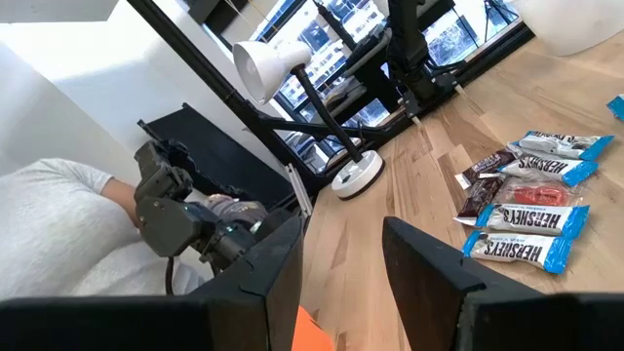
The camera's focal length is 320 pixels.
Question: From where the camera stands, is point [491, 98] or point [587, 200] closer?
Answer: point [587, 200]

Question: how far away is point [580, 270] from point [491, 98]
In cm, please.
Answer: 38.2 cm

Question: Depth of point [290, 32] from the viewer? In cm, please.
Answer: 265.9 cm

